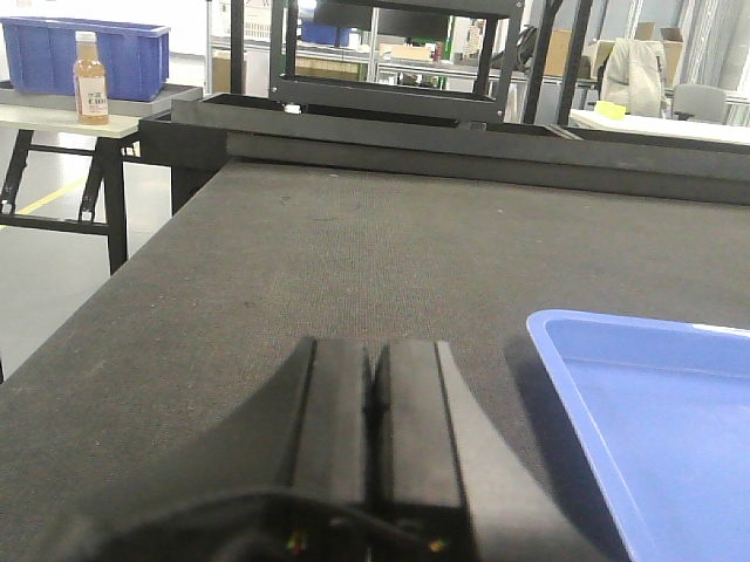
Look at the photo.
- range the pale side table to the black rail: 83.0 cm
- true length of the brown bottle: 18.9 cm
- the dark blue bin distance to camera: 128.2 cm
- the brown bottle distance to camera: 115.7 cm
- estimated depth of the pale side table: 119.2 cm
